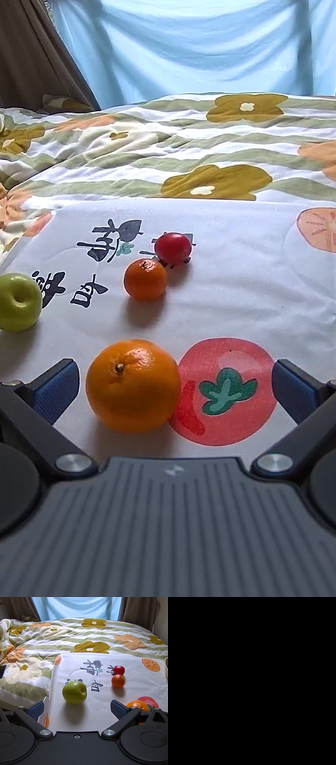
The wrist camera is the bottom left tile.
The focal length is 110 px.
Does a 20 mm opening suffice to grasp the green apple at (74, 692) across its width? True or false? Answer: false
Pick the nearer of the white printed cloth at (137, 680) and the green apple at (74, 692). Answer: the green apple
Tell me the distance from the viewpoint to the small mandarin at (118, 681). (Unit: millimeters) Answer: 260 mm
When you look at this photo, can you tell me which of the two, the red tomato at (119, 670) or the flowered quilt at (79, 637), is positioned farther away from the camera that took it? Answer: the flowered quilt
